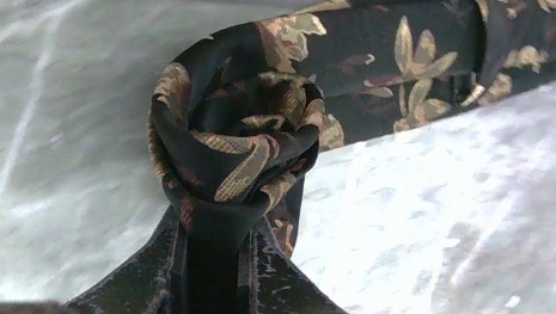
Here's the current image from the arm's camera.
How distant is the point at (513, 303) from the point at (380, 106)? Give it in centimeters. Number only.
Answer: 23
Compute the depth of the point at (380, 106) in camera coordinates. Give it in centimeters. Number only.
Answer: 21
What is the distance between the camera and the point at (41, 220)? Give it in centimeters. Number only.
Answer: 17
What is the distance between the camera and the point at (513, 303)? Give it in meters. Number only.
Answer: 0.36
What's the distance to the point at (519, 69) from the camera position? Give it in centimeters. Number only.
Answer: 23
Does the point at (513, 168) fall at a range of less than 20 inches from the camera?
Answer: Yes
